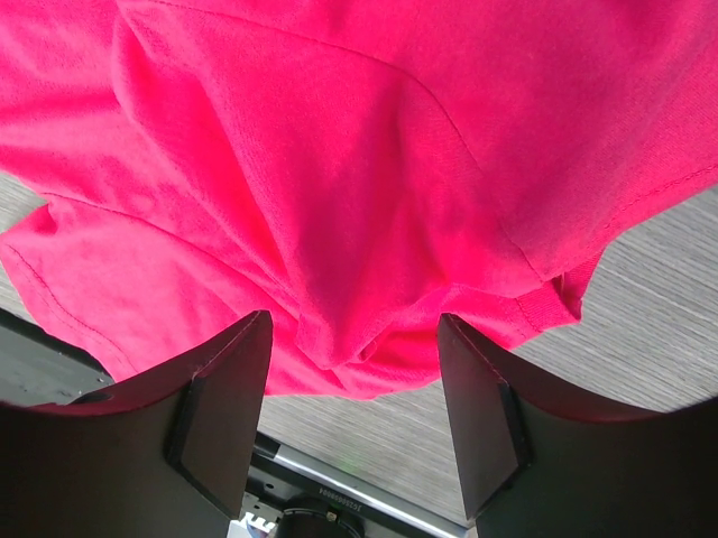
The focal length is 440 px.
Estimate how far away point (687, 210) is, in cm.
16.2
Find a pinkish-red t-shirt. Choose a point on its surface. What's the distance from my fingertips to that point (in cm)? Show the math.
Where the fingertips would meet: pixel (352, 321), depth ~ 14.9 cm
Pinkish-red t-shirt: pixel (357, 168), depth ~ 15.5 cm
Forward = object depth - fingertip depth = 15.5 - 14.9 = 0.6 cm
Right of the fingertips ~ 0.2 cm
Down from the fingertips ~ -5.3 cm
Distance = sqrt(forward**2 + right**2 + down**2) = sqrt(0.6**2 + 0.2**2 + (-5.3)**2) = 5.3 cm
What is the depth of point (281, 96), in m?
0.14
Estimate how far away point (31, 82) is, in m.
0.19
